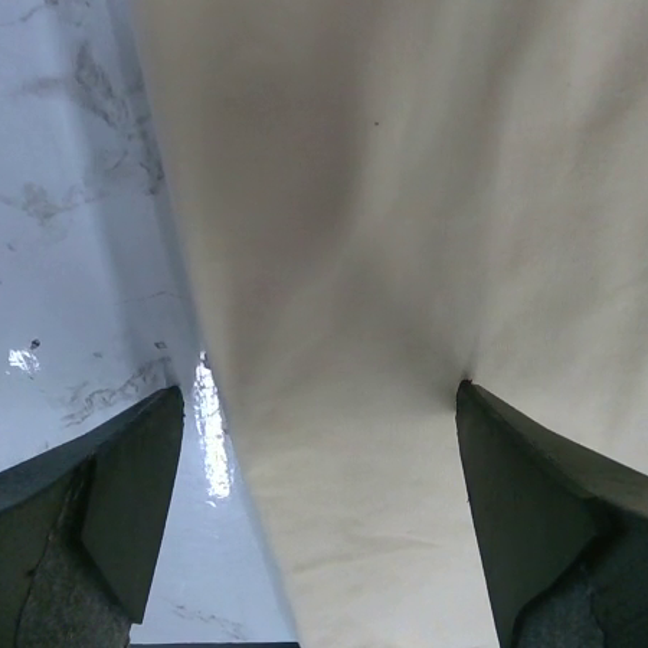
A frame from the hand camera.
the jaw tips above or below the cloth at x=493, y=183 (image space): Below.
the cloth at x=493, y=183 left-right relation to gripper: Right.
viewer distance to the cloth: 0.118 meters.
